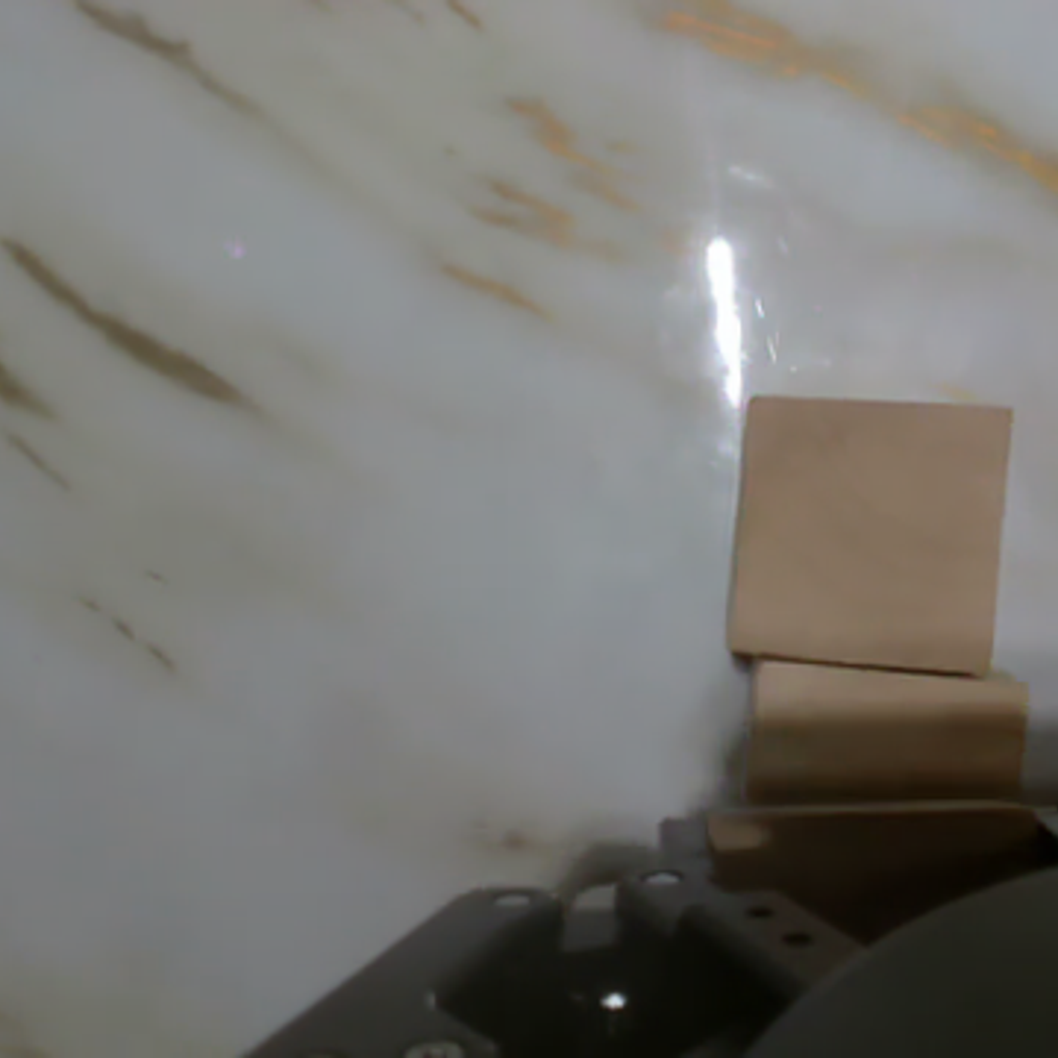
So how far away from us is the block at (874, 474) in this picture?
10 in.
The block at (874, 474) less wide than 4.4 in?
Yep.
